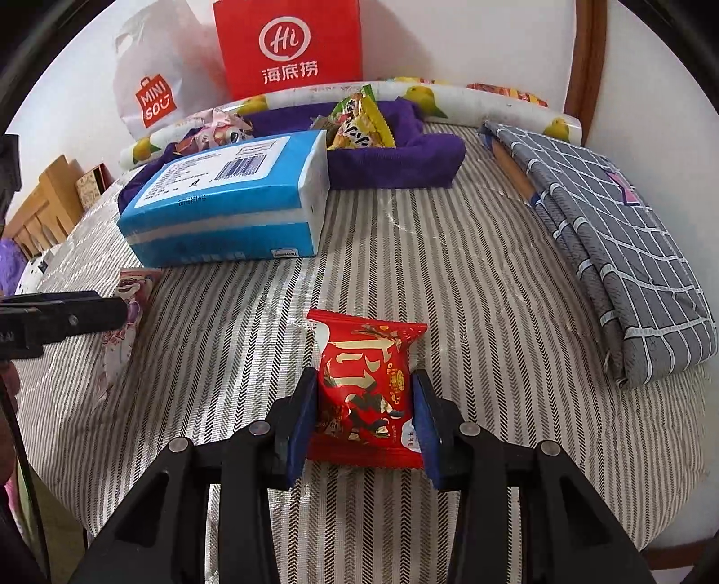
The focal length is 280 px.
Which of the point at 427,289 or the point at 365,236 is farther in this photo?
the point at 365,236

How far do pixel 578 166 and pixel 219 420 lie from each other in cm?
41.9

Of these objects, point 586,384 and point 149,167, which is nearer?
point 586,384

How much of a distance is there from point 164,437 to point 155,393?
28 mm

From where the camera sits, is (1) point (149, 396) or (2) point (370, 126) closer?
(1) point (149, 396)

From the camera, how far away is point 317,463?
10.5 cm

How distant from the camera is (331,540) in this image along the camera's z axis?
84 millimetres

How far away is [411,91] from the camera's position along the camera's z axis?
0.992 ft

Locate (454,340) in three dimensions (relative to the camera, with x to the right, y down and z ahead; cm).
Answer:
(4.6, 1.8, 13.8)

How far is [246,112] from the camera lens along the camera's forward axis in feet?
1.04

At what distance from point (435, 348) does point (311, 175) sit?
11.9 centimetres

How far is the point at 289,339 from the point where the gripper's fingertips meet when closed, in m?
0.05

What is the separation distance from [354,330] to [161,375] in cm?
12.1

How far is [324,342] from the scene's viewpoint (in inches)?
4.45

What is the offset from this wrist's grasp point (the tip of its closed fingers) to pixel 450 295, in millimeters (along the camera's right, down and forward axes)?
(47, -42, 25)

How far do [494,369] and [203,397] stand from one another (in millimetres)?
151

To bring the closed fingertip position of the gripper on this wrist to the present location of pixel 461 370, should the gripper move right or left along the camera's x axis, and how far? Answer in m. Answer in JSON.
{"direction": "right", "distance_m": 0.046}

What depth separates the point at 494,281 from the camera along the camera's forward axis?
161mm

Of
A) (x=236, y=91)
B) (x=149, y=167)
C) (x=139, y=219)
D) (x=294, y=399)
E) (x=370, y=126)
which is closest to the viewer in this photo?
(x=294, y=399)

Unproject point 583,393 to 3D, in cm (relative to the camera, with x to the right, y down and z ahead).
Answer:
(12.2, 4.9, 11.3)

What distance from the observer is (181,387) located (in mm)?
124

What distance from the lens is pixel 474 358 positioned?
0.13 metres

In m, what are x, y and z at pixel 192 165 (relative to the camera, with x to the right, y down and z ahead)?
(-0.131, -0.106, 0.158)

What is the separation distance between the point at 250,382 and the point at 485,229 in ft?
0.62

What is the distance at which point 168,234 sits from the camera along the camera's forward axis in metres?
0.15

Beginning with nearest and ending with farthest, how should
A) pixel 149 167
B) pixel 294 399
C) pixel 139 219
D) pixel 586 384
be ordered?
pixel 294 399, pixel 586 384, pixel 139 219, pixel 149 167

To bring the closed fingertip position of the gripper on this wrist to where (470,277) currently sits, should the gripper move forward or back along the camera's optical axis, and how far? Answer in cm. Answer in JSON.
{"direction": "forward", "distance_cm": 3.5}
